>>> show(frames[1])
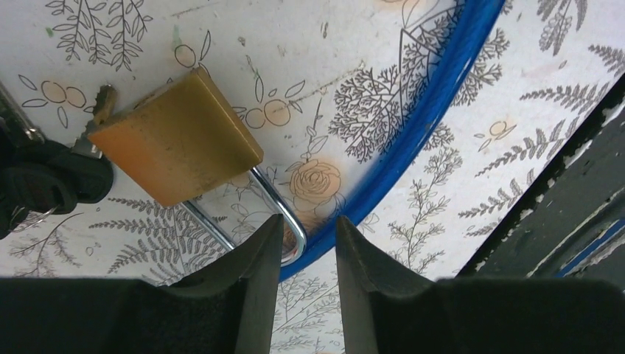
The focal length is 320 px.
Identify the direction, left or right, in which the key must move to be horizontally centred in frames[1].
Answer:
Right.
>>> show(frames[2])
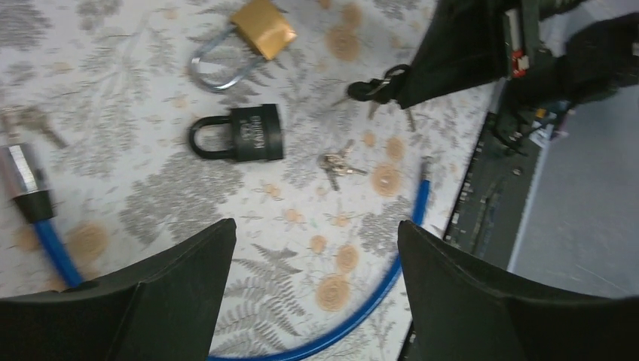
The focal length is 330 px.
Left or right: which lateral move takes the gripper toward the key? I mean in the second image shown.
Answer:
Left.
